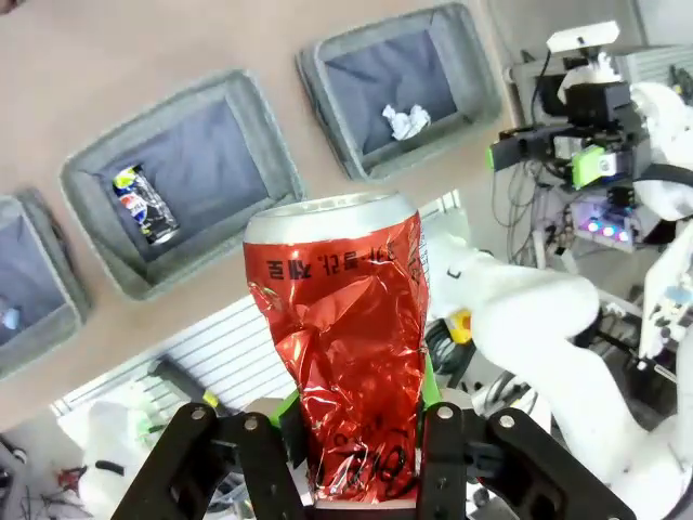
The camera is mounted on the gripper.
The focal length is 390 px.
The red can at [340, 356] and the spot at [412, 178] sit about 59.3 cm from each other.
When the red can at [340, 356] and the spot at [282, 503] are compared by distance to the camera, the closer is the spot at [282, 503].
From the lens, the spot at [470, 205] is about 182.7 cm away.
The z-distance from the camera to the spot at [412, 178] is 66.0 cm.
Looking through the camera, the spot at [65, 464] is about 136.8 cm away.
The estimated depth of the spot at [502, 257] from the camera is 201.7 cm.
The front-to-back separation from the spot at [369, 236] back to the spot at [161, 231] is 38.8 cm.
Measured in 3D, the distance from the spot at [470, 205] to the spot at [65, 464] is 237.7 cm.
